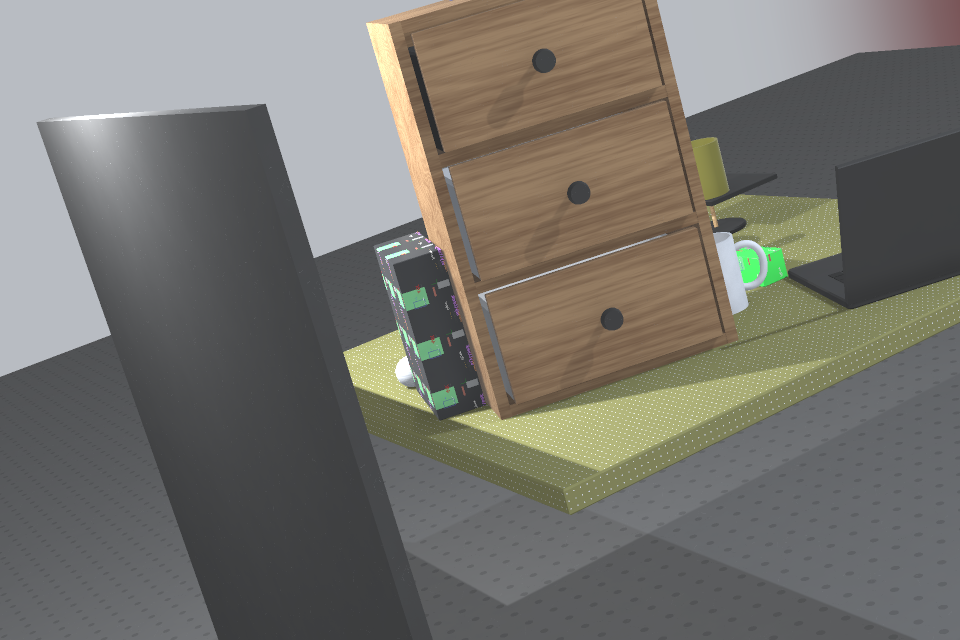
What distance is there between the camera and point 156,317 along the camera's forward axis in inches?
76.11

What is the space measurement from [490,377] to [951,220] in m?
0.591

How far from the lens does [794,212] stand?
2.431m

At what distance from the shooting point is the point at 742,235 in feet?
7.815

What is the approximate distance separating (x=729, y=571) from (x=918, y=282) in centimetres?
101.1

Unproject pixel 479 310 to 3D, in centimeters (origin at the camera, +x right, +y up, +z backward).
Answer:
(-0.1, 1.1, -181.6)

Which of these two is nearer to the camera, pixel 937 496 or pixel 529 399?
pixel 529 399

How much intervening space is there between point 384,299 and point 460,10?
386.6 centimetres

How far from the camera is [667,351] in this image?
1865 millimetres

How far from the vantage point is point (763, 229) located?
238.2cm

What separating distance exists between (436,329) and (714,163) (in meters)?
0.656

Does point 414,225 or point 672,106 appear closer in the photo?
point 672,106

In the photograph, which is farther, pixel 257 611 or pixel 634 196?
pixel 257 611

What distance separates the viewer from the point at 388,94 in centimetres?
190.4

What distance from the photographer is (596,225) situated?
1.814 metres

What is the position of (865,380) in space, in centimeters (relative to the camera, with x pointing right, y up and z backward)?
(88.0, -13.8, -348.6)

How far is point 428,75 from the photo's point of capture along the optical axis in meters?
1.736
